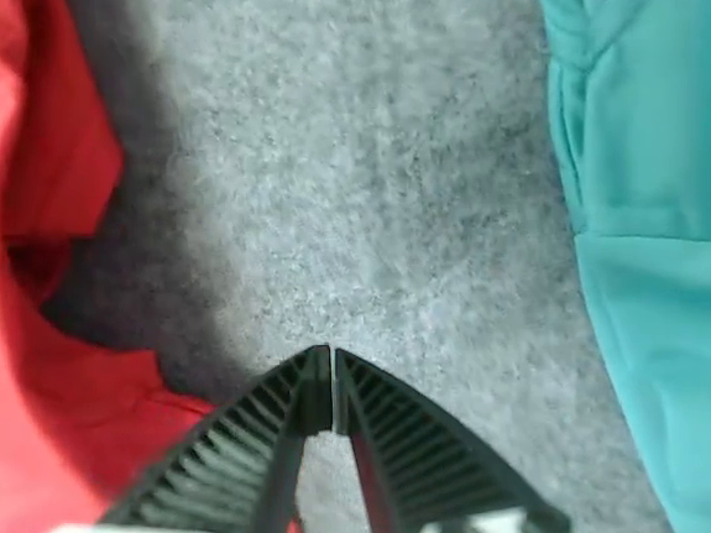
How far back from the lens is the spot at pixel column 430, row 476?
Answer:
8.8 centimetres
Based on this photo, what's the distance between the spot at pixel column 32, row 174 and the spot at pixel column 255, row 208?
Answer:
6.4 centimetres
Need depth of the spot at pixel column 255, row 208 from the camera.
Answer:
18.4 centimetres
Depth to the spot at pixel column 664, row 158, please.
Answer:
15.3 centimetres
